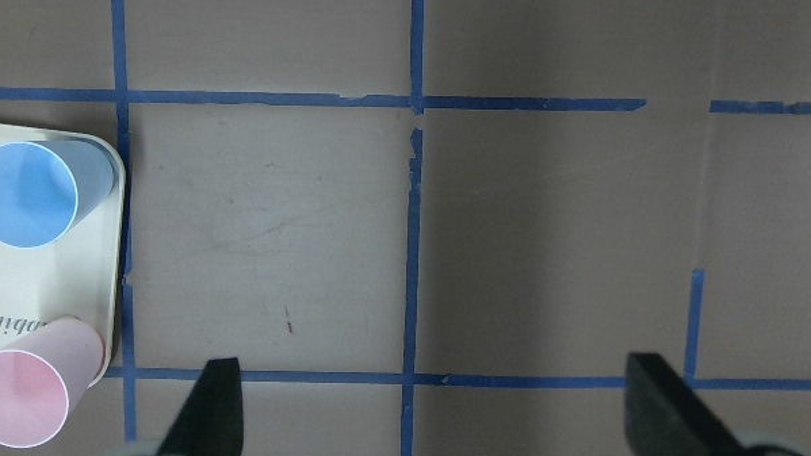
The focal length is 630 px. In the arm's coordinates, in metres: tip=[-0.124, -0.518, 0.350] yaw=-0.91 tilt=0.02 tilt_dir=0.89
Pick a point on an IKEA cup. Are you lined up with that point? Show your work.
IKEA cup: at (33, 188)
Where the gripper would land: (402, 173)
Error right in the image ≈ -0.289 m
Error up in the image ≈ -0.003 m
Image right, in the arm's axes = (cos(yaw), sin(yaw)) = (cos(-0.91), sin(-0.91)) = (0.614, -0.790)
Image up, in the arm's axes = (-sin(yaw), cos(yaw)) = (0.790, 0.614)
Move = error right · image right + error up · image up = -0.289 · (0.614, -0.790) + (-0.003) · (0.790, 0.614) = (-0.180, 0.226) m
Goal = tip + move = (-0.124, -0.518) + (-0.180, 0.226) = (-0.304, -0.292) m
Distance to move = √((-0.180)² + 0.226²) = 0.289 m
Lined up (within 0.02 m)? 0.289 ≥ 0.02, so no
